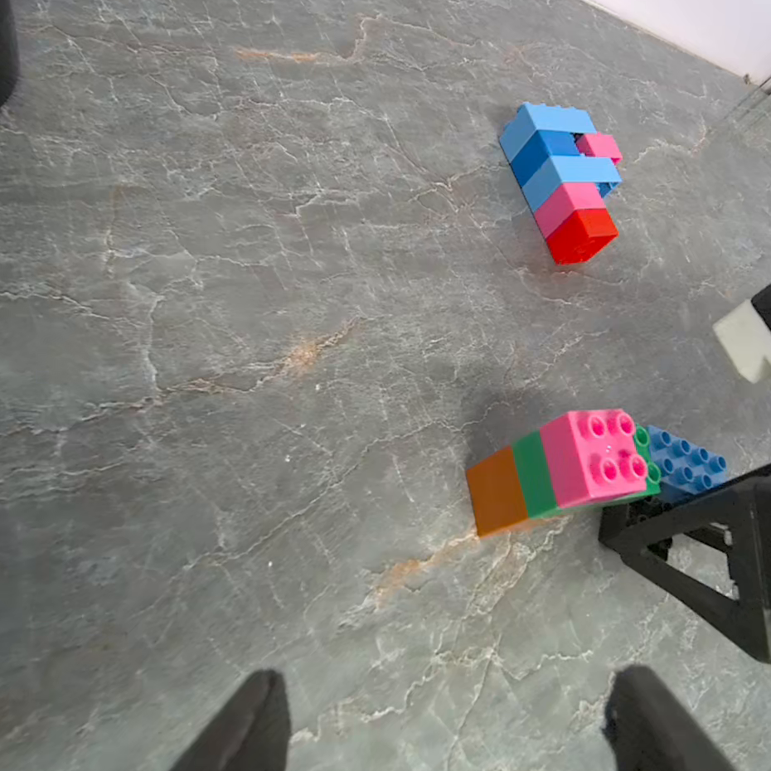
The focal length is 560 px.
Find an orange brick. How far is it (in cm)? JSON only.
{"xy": [492, 478], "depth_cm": 25.7}
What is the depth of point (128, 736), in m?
0.18
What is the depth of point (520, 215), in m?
0.37
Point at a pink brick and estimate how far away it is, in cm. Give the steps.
Pixel: (591, 454)
Opposite edges: (548, 466), (635, 445)
Size in pixels = √((635 - 548)² + (466 - 445)²) = 89 px
Real size ≈ 3.7 cm
Depth = focal length × real size / size in pixels = 560 × 3.7 / 89 = 23.3 cm
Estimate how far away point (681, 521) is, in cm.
23.5
